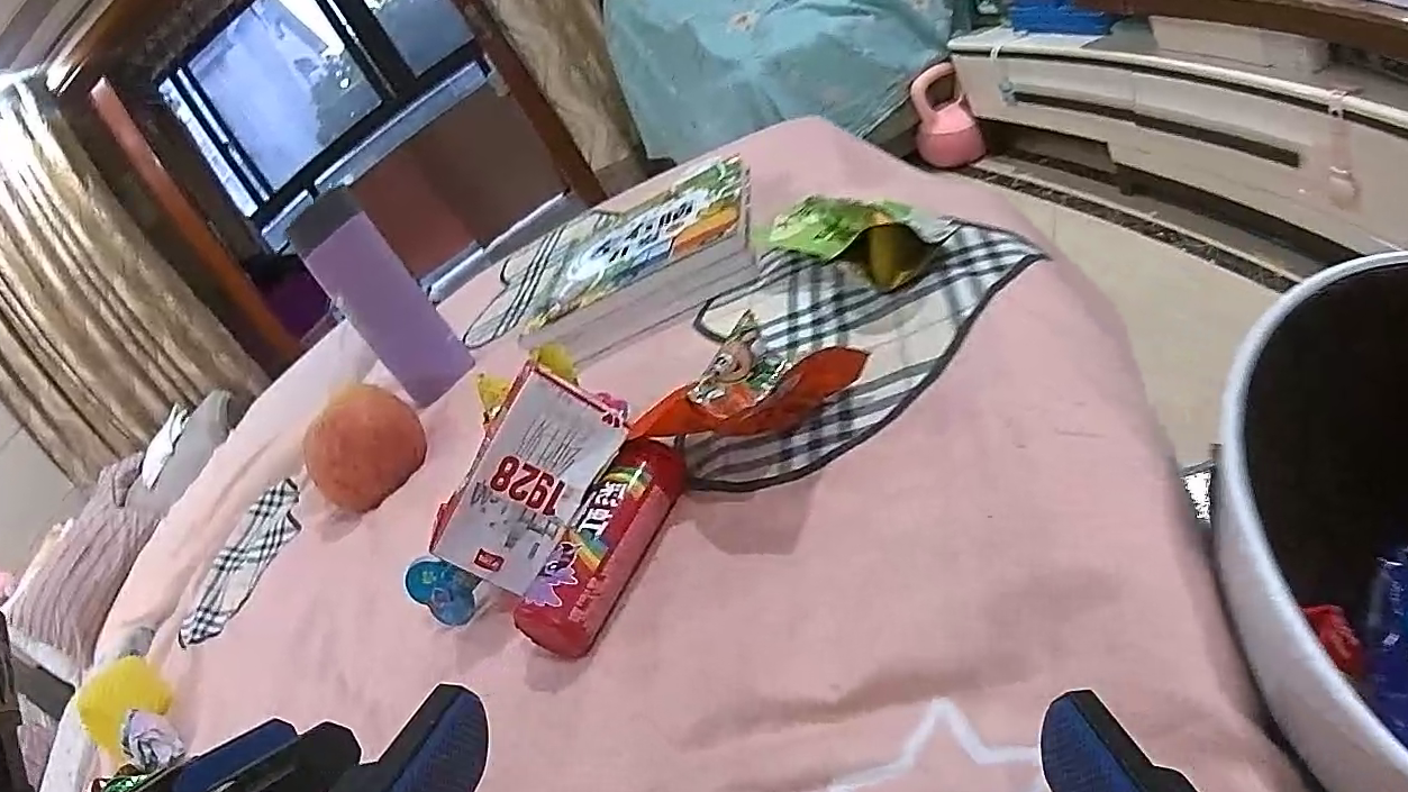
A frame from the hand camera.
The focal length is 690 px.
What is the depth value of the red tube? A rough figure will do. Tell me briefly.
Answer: From the lens, the red tube is about 24 cm away.
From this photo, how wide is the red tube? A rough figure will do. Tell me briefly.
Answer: Side to side, the width of the red tube is about 3 cm.
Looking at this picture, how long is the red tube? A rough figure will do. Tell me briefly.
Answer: At full length, the red tube measures close to 9 cm.
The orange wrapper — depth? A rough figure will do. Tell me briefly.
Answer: The camera sees the orange wrapper at a depth of 26 cm.
